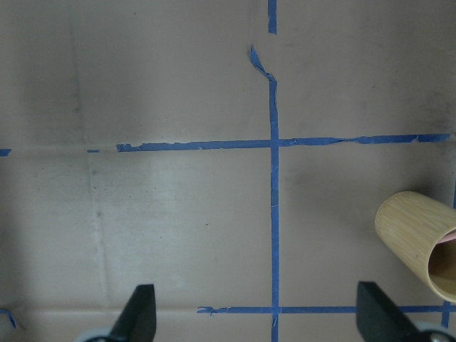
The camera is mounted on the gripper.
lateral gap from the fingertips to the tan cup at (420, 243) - Right: 7.0 inches.
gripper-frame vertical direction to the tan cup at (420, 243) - Down.
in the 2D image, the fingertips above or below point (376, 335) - Above.
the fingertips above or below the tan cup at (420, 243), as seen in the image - Below.
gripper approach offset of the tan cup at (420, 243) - 6.4 inches.
